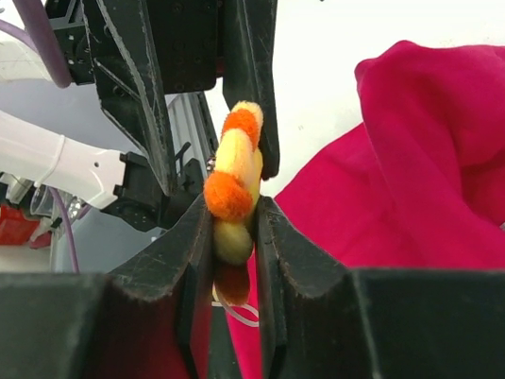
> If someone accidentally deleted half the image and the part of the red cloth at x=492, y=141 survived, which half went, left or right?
Left
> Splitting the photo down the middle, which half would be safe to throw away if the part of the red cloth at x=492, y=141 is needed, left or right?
Left
